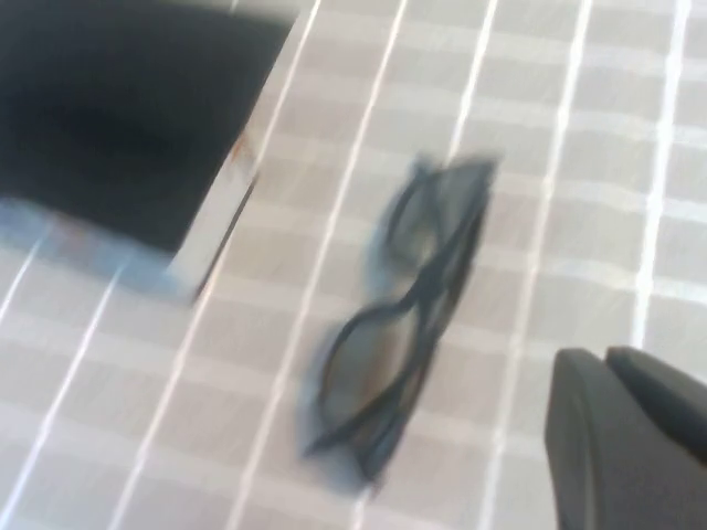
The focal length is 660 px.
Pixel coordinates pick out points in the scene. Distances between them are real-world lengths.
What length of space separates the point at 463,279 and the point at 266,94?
154mm

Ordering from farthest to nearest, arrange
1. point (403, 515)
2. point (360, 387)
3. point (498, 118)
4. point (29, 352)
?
point (498, 118)
point (29, 352)
point (360, 387)
point (403, 515)

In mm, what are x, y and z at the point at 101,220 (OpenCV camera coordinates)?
(-105, -23, 290)

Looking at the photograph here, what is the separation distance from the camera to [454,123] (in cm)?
34.8

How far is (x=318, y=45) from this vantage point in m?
0.38

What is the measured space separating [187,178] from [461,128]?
0.14 meters

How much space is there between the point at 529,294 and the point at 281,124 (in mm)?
159

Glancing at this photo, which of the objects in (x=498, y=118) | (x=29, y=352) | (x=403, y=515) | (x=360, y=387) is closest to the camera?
(x=403, y=515)

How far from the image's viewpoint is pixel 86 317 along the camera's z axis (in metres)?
0.32

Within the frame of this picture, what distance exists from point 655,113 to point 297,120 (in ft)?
0.60

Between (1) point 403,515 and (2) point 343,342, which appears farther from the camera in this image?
(2) point 343,342

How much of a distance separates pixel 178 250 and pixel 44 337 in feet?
0.29

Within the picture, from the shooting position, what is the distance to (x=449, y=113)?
13.81 inches

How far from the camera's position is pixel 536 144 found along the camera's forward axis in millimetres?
337

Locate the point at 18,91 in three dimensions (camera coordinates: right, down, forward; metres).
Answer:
(-0.157, -0.087, 0.323)

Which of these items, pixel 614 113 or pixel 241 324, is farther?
pixel 614 113

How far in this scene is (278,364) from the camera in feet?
0.99

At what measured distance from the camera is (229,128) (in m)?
0.30

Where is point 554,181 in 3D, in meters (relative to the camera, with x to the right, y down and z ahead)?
(0.103, -0.045, 0.327)

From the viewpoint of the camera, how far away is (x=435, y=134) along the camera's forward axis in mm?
346

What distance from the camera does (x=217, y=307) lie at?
0.32 metres

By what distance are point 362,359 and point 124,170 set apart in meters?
0.14
